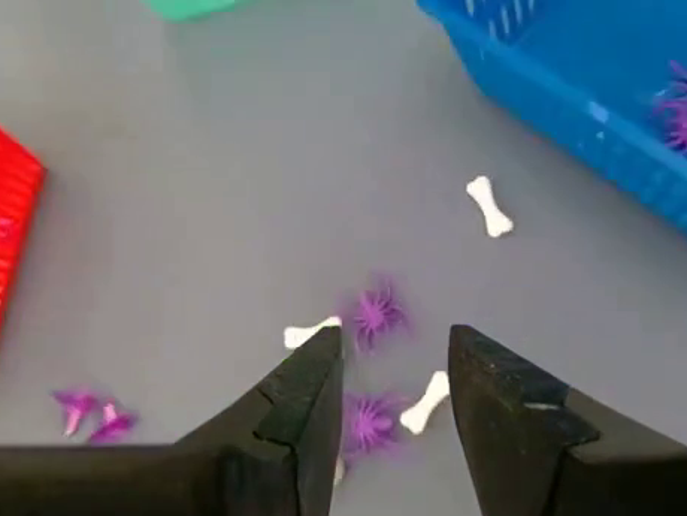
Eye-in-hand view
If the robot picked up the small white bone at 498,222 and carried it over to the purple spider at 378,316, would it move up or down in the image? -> Down.
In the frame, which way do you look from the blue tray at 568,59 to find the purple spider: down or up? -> Down.
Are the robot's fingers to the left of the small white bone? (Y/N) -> Y.
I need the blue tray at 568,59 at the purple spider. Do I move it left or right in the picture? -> Left.
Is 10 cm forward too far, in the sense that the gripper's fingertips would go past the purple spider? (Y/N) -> Y.
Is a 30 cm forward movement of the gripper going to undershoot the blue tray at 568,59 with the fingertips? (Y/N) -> N.
